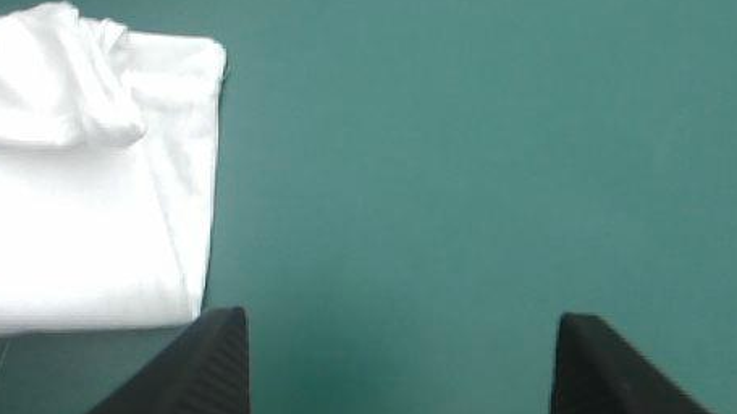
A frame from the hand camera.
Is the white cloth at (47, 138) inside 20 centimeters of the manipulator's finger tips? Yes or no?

no

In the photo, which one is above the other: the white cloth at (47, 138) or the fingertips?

the white cloth at (47, 138)

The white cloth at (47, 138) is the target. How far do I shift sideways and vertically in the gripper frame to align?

14.0 centimeters to the left, 3.3 centimeters down

